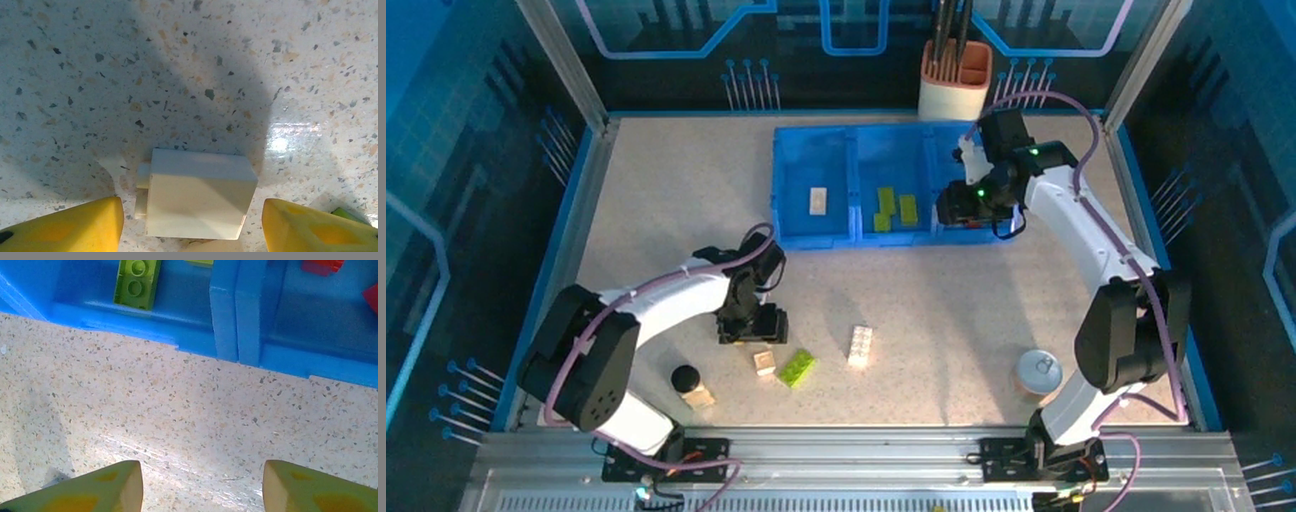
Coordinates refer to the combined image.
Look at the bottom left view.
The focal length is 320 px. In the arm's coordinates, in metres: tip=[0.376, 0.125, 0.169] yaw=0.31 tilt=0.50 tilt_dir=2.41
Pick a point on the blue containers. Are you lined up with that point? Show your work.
Blue containers: pixel (248, 324)
Spot straight below the gripper: (254, 396)
Gap right in the picture ≈ 0.006 m
Gap up in the picture ≈ 0.049 m
Picture right, in the arm's axes = (cos(yaw), sin(yaw)) = (cos(0.31), sin(0.31)) = (0.952, 0.305)
Picture up, in the arm's axes = (-sin(yaw), cos(yaw)) = (-0.305, 0.952)
Move = gap right × picture right + gap up × picture up = 0.006 × (0.952, 0.305) + 0.049 × (-0.305, 0.952) = (-0.009, 0.048) m
Goal = tip + move = (0.376, 0.125) + (-0.009, 0.048) = (0.367, 0.173) m
Length of the move = √((-0.009)² + 0.048²) = 0.049 m
Lined up (within 0.02 m)? 0.049 ≥ 0.02, so no
